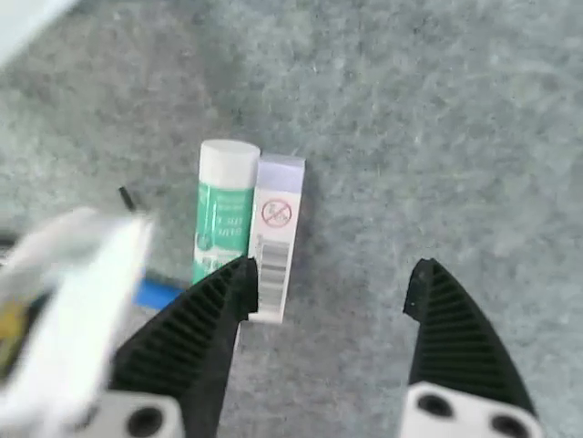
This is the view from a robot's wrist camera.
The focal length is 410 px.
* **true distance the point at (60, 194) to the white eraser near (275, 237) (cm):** 9
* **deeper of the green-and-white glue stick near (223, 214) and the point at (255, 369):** point at (255, 369)
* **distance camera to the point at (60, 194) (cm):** 16
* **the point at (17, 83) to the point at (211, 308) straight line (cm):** 11
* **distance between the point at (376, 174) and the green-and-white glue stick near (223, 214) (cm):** 5
